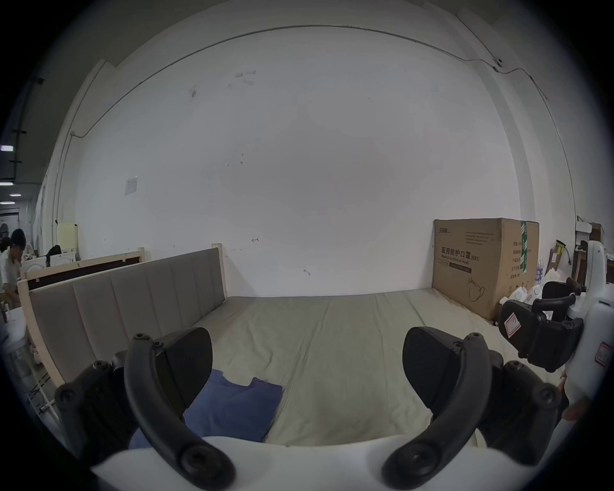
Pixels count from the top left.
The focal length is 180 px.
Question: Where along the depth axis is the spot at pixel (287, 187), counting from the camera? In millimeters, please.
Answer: 1135 mm

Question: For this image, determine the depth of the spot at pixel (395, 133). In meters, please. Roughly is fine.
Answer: 1.04 m

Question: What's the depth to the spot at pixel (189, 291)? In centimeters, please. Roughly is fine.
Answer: 78 cm

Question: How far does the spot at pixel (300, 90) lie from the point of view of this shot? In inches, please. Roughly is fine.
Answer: 42 in

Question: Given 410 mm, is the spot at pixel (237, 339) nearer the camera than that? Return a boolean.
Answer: False

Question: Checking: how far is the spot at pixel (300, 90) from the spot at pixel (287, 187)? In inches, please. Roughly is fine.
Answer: 32 in

